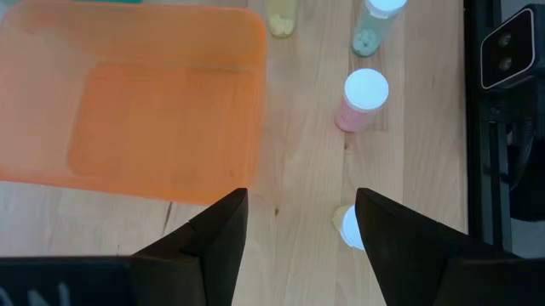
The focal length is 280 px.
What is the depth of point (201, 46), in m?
0.221
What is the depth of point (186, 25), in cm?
19.8
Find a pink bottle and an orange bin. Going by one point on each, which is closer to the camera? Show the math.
Pink bottle: at (366, 84), depth ≈ 16.8 cm
Orange bin: at (133, 79), depth ≈ 25.0 cm
Depths: 16.8 < 25.0
Closer to the camera: pink bottle
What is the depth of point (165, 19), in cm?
19.4
